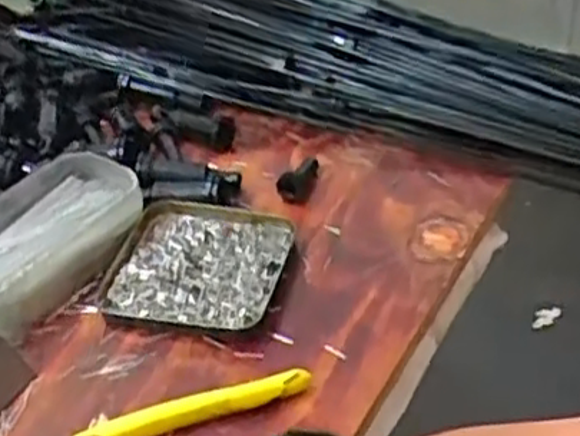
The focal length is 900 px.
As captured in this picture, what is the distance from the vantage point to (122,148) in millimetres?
565

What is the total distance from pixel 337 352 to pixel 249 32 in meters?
0.256

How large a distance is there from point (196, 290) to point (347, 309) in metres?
0.083

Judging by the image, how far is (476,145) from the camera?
561mm

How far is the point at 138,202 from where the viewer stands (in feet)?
1.728

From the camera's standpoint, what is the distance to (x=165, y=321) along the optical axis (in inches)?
18.70

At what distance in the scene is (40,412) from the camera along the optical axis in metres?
0.446

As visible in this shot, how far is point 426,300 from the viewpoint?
49.5 centimetres

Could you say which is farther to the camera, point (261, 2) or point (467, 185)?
point (261, 2)

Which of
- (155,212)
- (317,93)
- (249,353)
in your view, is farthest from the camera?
(317,93)

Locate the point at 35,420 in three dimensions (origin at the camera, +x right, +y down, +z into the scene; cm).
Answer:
(-12.5, 9.9, 44.3)

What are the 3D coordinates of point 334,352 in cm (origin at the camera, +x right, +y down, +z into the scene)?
(2.3, 7.0, 46.6)

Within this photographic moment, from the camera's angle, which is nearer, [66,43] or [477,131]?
[477,131]

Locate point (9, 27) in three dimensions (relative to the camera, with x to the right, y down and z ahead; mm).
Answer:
(-201, -136, 646)

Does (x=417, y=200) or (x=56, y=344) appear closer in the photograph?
(x=56, y=344)

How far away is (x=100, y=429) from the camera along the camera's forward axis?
16.47 inches

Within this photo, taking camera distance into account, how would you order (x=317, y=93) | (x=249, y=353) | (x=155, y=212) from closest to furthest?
(x=249, y=353), (x=155, y=212), (x=317, y=93)

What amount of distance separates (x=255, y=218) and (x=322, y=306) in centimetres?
7.3

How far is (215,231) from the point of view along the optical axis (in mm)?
527

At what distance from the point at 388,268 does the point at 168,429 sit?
0.160 metres

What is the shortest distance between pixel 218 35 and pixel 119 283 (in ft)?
0.705

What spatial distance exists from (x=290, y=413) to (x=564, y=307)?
1.087 m

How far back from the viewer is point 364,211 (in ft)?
1.787
